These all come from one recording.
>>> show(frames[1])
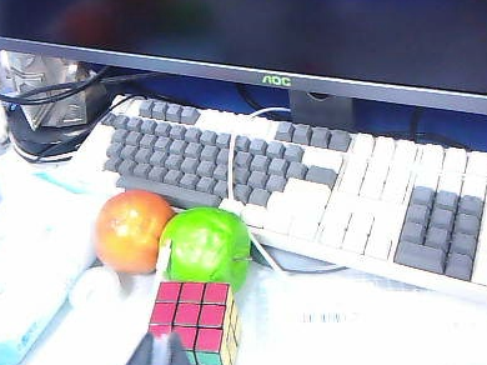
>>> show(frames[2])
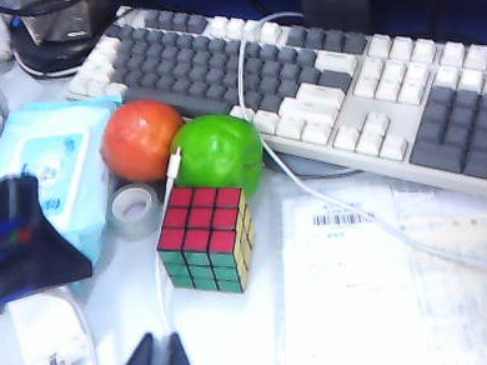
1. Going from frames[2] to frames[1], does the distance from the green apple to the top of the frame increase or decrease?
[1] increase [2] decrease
1
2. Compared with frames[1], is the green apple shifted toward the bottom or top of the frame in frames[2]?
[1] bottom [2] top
2
